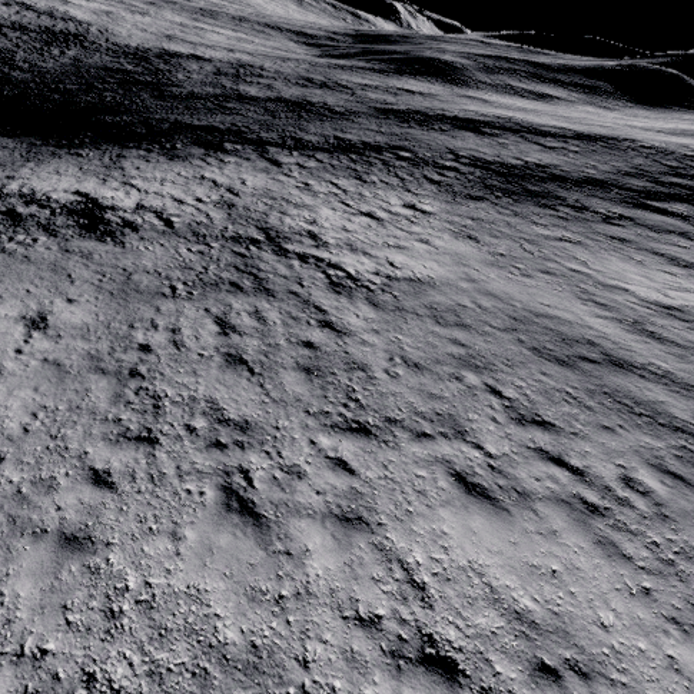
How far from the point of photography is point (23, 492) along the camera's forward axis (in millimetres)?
7317

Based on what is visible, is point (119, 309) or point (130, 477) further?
point (119, 309)

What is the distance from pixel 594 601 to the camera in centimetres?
721

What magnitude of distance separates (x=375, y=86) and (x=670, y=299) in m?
56.9

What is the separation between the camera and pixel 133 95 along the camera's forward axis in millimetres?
44198

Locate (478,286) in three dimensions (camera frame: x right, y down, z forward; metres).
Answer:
(4.58, -2.18, 16.36)

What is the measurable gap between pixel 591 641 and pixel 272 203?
66.9ft

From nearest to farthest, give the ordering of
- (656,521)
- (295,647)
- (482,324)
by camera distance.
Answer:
(295,647) → (656,521) → (482,324)

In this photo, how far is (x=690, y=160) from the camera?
36847 millimetres

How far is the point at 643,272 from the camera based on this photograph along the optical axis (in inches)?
770

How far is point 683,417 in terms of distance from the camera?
11.4m

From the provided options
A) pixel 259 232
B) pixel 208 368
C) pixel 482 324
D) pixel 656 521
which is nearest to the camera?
pixel 656 521

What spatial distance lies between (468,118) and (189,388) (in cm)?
4632

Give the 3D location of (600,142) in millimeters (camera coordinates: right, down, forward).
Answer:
(21959, -17988, 40165)

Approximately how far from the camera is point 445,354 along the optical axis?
12.4 metres

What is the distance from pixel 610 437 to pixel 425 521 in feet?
16.6

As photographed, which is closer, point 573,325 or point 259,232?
point 573,325

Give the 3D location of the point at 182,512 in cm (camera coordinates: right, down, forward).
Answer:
(-265, 262, 741)

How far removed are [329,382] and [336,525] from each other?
376cm

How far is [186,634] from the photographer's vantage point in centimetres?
598

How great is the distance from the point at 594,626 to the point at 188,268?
13.9m

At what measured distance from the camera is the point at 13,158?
29.0 meters

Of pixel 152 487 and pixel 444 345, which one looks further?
pixel 444 345
